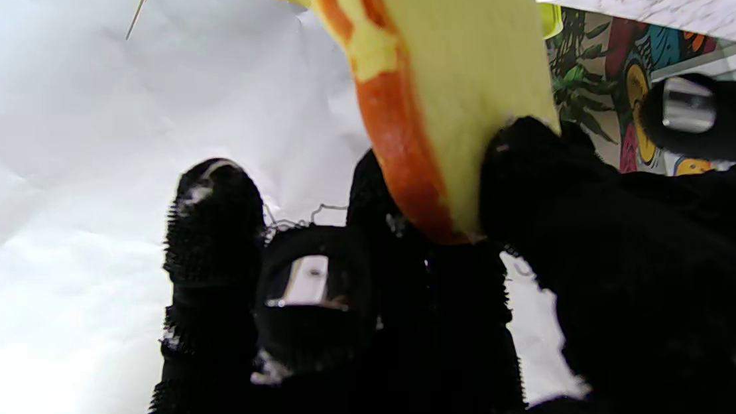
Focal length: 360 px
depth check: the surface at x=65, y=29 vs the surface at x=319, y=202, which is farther surface at x=319, y=202
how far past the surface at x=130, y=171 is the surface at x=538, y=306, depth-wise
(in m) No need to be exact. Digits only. 0.17
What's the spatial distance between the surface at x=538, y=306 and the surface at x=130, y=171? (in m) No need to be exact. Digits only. 0.86
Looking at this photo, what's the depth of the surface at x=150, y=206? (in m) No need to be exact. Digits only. 0.65
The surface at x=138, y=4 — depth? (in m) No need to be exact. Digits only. 0.62
